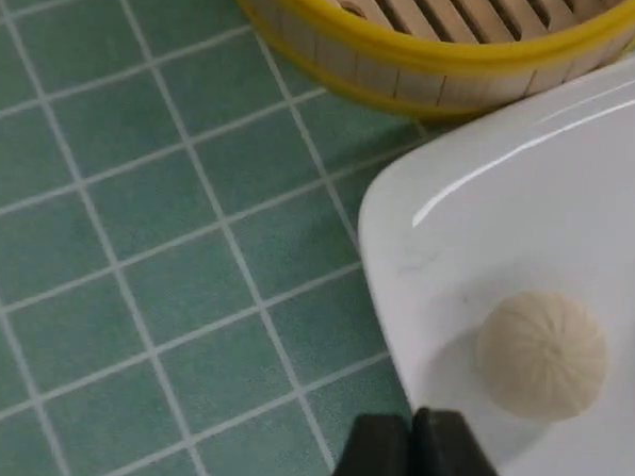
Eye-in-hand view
Input: Looking at this photo, what's the depth of the spot at pixel (63, 133)? Give it in cm. Digits only.
Output: 41.6
Input: How far off is the spot at pixel (126, 473) from whoever took this picture? Give it in cm. Digits only.
Output: 38.5
Input: What distance separates the spot at pixel (316, 431) from the camera? Give it in cm. Digits only.
Output: 38.9
Input: What distance separates the spot at pixel (283, 358) from the spot at pixel (272, 134)? Give it in cm. Digits only.
Output: 9.7
Input: Camera distance of the spot at pixel (283, 358)? Give it in cm. Digits only.
Output: 39.6
Input: Tell me how far into the scene the spot at pixel (624, 362) sits, measured from the camera. Give it in cm. Digits only.
Output: 39.0
Input: Check whether the distance from the camera to the spot at pixel (272, 134) is below 20 centimetres. Write 1 for yes and 0 for no.
Output: 0
Input: Need depth of the spot at pixel (497, 20) from the camera. Give it in cm. Digits only.
Output: 39.7
